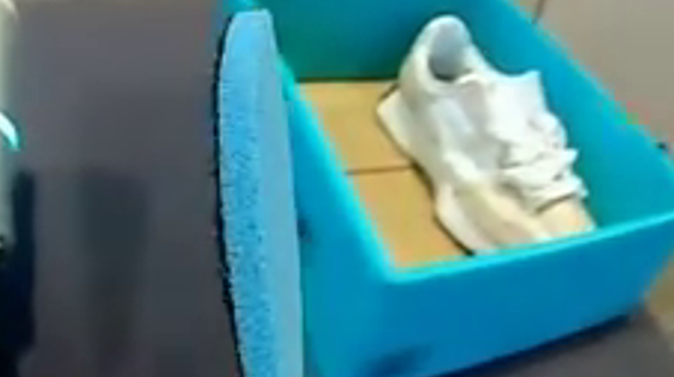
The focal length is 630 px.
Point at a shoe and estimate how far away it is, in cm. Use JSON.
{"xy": [479, 132], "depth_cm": 51.8}
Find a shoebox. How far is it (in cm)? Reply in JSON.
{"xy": [408, 310], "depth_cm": 34.1}
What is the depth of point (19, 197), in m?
0.498
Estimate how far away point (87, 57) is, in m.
0.666
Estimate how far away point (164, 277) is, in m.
0.466
